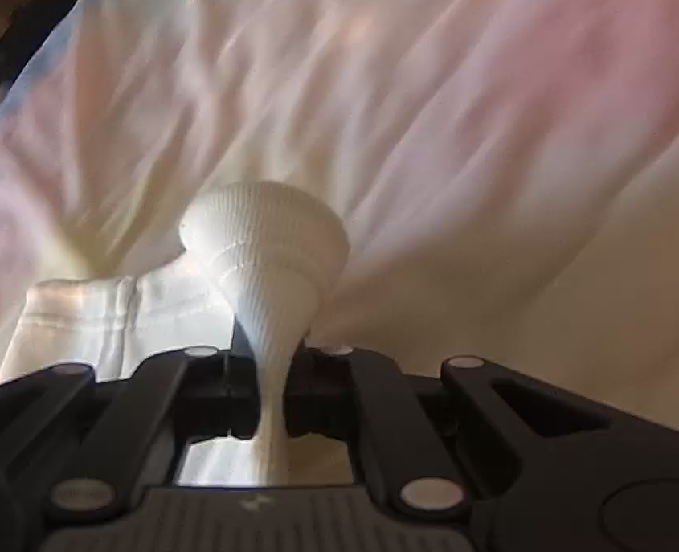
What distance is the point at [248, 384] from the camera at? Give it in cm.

9.8

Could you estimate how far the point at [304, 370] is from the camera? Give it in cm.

10.3

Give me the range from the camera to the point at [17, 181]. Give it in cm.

42.4

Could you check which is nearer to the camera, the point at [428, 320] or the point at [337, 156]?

point at [428, 320]

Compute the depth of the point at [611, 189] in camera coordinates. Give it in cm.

17.6

